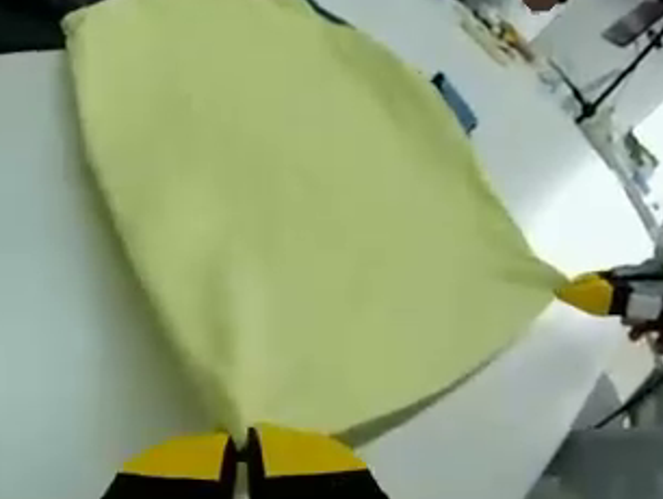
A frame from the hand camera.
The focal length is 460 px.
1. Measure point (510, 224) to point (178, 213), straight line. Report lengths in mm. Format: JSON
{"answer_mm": 298}
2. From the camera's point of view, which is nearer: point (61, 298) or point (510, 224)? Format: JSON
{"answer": "point (61, 298)"}
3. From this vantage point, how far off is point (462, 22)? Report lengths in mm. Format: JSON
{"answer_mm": 1176}
